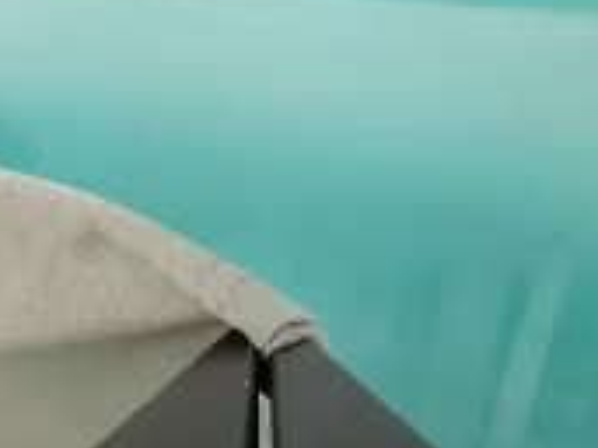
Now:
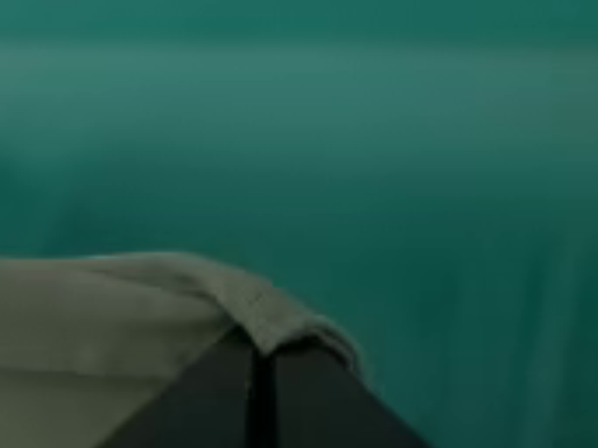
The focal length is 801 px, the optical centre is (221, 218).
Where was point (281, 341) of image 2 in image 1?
on the gripper
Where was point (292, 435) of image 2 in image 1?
on the gripper
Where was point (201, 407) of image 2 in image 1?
on the gripper
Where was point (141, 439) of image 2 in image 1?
on the gripper
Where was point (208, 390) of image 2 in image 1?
on the gripper
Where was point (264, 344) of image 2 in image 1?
on the gripper
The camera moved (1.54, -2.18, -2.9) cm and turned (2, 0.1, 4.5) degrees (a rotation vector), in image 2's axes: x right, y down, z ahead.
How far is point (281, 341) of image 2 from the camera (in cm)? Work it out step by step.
In image 1: it moves with the camera, so can't triangulate
Depth by eye: about 14.9 cm
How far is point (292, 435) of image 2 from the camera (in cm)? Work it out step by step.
In image 1: it moves with the camera, so can't triangulate
Depth by eye: about 11.2 cm
